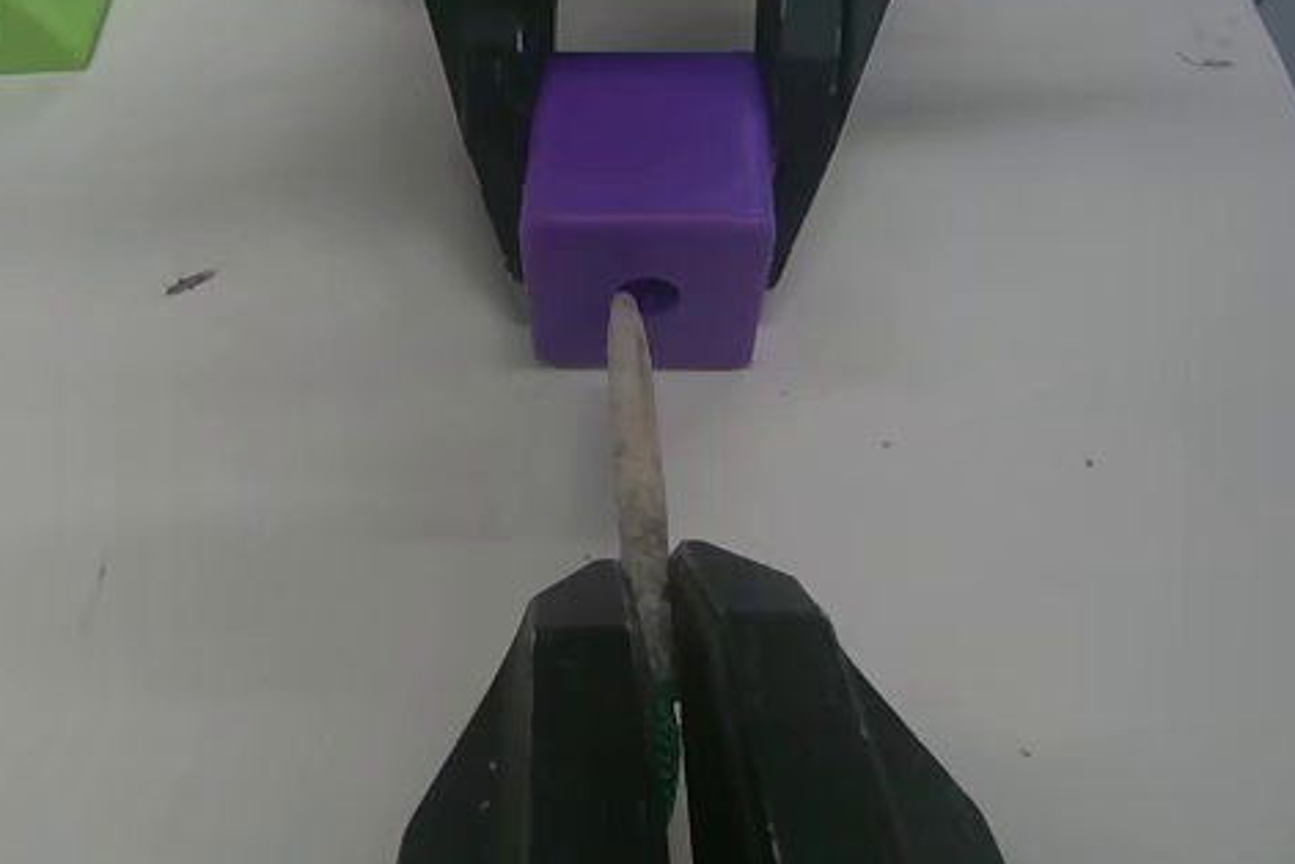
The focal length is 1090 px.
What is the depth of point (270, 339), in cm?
14.7
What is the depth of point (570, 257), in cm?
12.4
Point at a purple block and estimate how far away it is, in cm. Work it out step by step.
Pixel: (650, 188)
Endpoints: (647, 56), (647, 331)
Apparent size = 331 - 56 = 275 px
Actual size ≈ 3.3 cm
Distance from the camera = focal length × actual size / apparent size = 1090 × 3.3 / 275 = 13.1 cm
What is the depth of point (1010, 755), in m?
0.113
